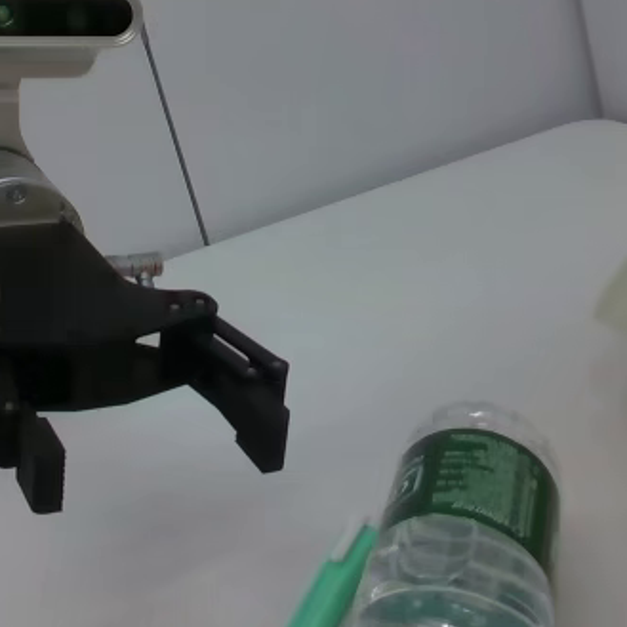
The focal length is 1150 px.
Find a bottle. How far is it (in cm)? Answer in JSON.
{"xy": [456, 582], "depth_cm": 35.3}
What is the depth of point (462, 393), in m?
0.574
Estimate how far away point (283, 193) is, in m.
0.936
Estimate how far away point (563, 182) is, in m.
0.823
